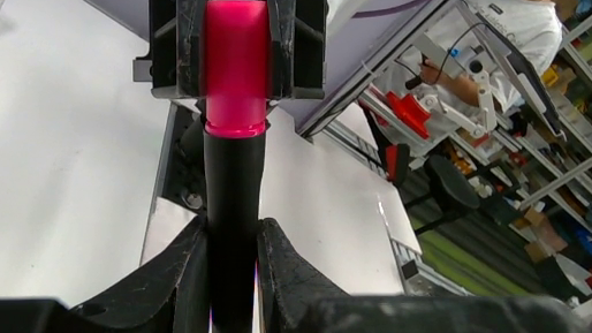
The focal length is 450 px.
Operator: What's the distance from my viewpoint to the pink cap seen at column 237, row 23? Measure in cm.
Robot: I'd estimate 10.9 cm.
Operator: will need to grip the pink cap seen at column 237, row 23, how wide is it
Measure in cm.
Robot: About 1.6 cm.
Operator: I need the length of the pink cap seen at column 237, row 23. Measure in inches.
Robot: 1.3 in.
